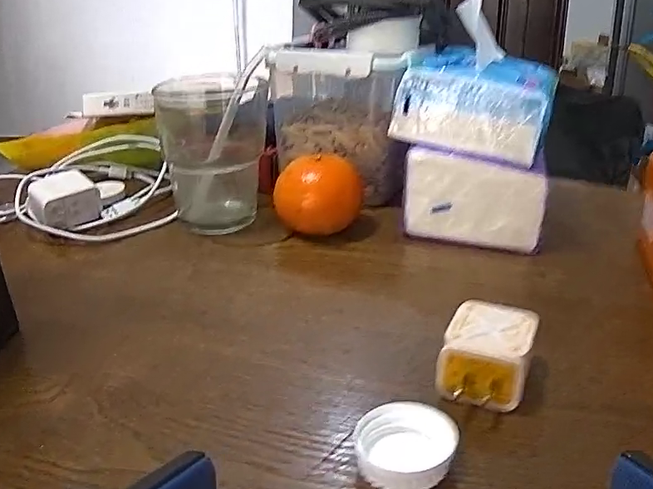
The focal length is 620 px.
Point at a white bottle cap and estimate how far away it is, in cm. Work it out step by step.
Position in the image: (405, 447)
Opposite edges: (354, 448), (457, 448)
Size in the image = 457 - 354 = 103 px
True size: about 4.1 cm
Depth = focal length * true size / size in the image = 620 * 4.1 / 103 = 24.7 cm
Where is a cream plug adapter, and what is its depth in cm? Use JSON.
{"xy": [488, 356], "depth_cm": 27.5}
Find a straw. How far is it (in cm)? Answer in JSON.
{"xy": [227, 119], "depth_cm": 40.7}
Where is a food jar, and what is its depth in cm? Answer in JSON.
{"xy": [335, 124], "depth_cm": 46.4}
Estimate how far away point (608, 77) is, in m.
2.934
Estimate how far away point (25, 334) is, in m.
0.315
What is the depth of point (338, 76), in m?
0.440
